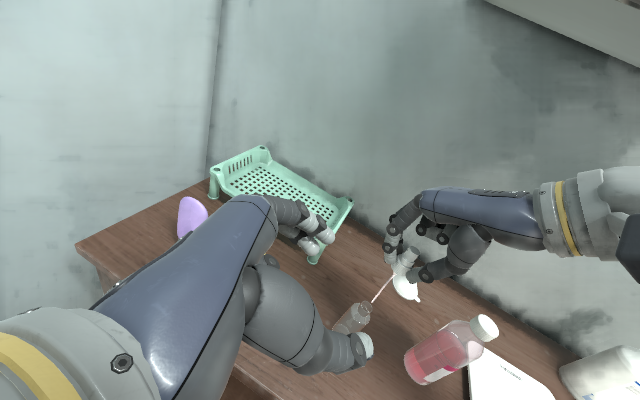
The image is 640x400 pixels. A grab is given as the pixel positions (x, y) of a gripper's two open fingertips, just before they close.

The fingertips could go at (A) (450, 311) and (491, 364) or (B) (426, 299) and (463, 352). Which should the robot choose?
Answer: A

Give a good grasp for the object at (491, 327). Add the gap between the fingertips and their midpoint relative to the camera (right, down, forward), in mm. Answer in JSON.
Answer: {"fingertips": [[457, 317], [486, 354]], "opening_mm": 50, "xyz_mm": [206, 183, 339]}

